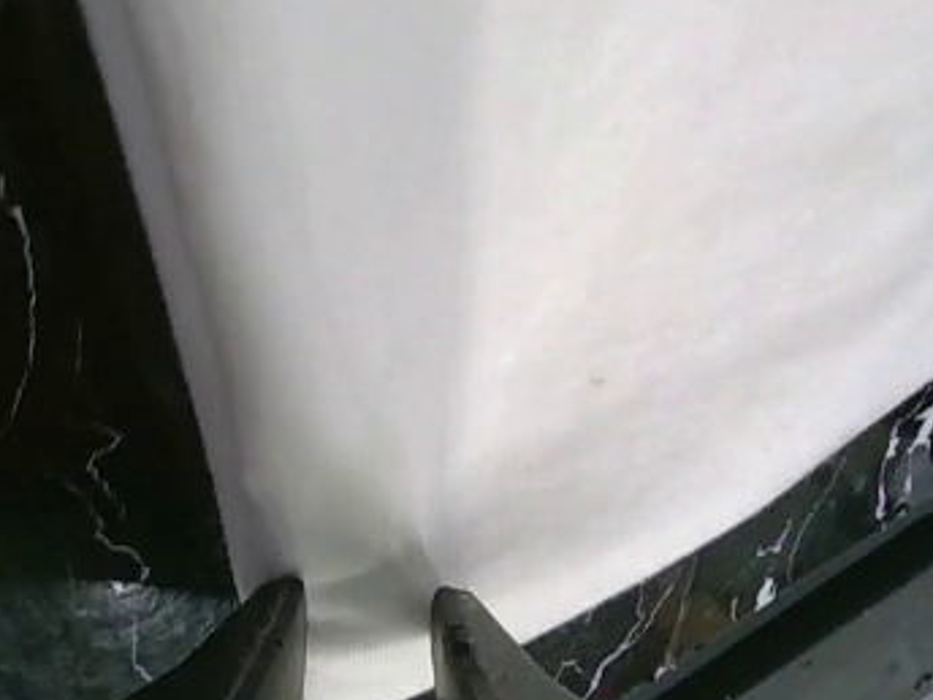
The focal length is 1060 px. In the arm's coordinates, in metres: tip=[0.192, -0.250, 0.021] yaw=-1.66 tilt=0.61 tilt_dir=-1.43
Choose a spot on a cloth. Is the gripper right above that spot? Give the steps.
Cloth: pixel (581, 158)
Spot straight below the gripper: (336, 590)
Error right in the image ≈ 0.039 m
Error up in the image ≈ 0.055 m
Image right, in the arm's axes = (cos(yaw), sin(yaw)) = (cos(-1.66), sin(-1.66)) = (-0.089, -0.996)
Image up, in the arm's axes = (-sin(yaw), cos(yaw)) = (0.996, -0.089)
Move = error right × image right + error up × image up = 0.039 × (-0.089, -0.996) + 0.055 × (0.996, -0.089) = (0.051, -0.044) m
New position = tip + move = (0.192, -0.250) + (0.051, -0.044) = (0.243, -0.294) m
Length of the move = √(0.051² + (-0.044)²) = 0.067 m
Lined up (within 0.02 m)? 0.067 ≥ 0.02, so no
